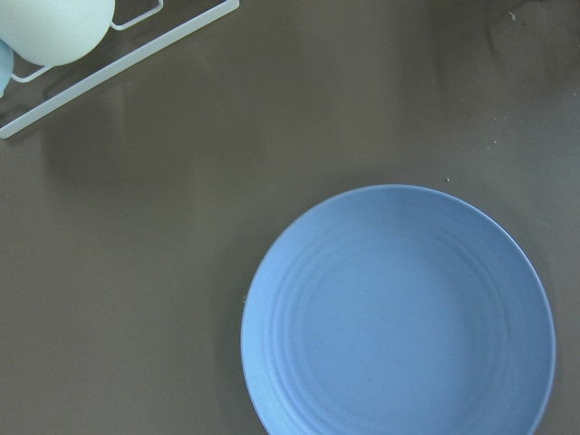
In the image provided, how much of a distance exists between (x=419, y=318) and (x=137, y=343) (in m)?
0.223

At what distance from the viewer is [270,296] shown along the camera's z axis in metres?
0.320

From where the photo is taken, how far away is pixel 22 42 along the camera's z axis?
0.806ft

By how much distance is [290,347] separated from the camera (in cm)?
32.5

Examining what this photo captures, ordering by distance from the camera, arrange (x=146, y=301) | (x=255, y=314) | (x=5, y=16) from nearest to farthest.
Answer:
1. (x=5, y=16)
2. (x=255, y=314)
3. (x=146, y=301)

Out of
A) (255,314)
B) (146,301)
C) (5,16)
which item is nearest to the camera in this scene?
(5,16)

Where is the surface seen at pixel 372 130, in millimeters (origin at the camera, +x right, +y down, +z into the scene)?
(66, -73, 343)

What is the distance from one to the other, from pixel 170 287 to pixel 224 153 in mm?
116

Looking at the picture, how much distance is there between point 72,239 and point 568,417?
0.419 metres

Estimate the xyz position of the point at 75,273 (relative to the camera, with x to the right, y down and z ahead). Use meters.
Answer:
(-0.173, 0.043, 0.339)

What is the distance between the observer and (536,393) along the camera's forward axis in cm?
30.8

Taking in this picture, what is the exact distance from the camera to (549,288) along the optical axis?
13.17 inches

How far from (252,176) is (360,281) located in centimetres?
12.0

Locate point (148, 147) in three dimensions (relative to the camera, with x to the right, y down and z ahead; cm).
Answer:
(-11.6, -6.0, 34.5)

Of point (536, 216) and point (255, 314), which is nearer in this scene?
point (255, 314)

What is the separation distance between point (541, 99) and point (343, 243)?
20.1 cm

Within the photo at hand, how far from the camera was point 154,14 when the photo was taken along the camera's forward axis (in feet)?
1.148

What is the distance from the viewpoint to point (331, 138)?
1.127 ft

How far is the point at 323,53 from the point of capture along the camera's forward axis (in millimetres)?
348

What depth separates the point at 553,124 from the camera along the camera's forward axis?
34.1cm

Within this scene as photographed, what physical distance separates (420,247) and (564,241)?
117 mm

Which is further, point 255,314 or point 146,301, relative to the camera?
point 146,301
